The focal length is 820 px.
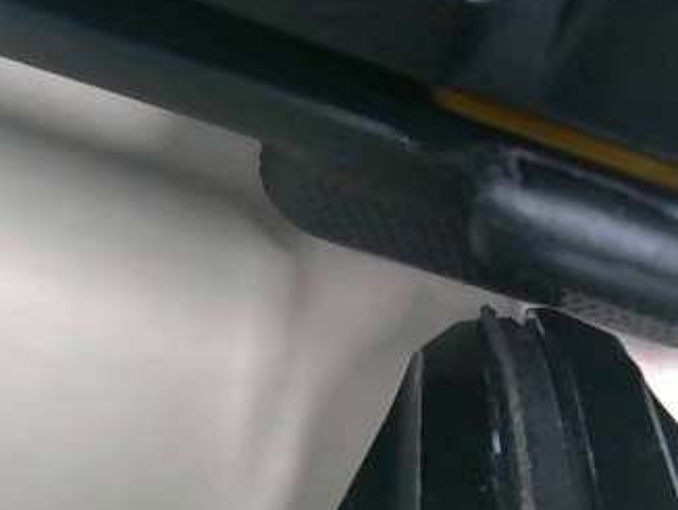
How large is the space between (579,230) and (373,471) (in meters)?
0.026

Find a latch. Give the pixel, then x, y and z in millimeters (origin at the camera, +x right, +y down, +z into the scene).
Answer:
[662, 265], at (25, 1, 61)

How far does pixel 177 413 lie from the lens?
0.294 ft

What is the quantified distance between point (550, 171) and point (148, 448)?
52 millimetres

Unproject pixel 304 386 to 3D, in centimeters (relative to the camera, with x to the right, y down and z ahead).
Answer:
(-0.4, 1.5, 9.2)

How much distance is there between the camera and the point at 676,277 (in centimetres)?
6.1

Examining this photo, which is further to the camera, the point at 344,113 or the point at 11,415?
the point at 11,415

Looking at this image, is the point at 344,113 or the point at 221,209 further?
the point at 221,209

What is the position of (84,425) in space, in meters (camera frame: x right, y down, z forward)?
(-0.026, 0.018, 0.088)

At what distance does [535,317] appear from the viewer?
0.077m

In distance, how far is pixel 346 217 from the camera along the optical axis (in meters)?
0.081

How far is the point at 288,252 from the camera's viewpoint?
0.320 ft

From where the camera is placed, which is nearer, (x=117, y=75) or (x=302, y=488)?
(x=117, y=75)

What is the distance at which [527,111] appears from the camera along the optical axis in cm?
5.9

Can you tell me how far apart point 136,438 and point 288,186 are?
3.1 centimetres

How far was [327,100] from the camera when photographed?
0.207ft

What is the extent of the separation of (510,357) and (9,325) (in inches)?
2.10

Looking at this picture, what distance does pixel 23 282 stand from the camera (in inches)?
3.65
